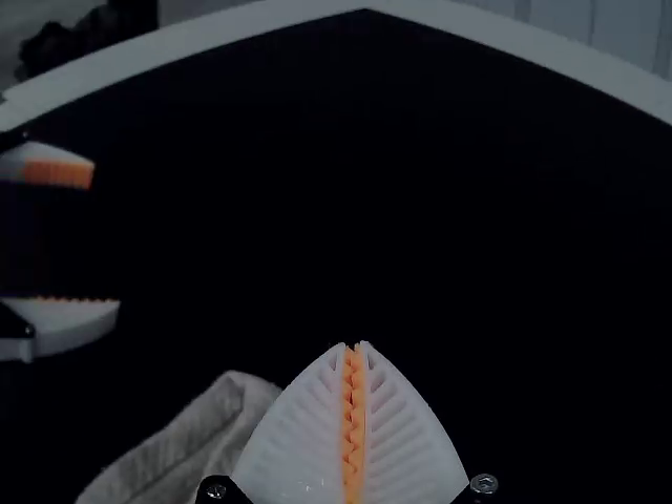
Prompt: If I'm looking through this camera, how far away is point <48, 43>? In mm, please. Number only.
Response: 1366

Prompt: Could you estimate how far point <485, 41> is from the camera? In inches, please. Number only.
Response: 30.6

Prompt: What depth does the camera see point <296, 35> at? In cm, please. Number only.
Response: 71.4

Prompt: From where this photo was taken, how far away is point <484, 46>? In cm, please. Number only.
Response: 73.0

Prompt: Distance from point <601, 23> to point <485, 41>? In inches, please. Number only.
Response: 107.9

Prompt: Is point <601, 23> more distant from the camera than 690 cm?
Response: No

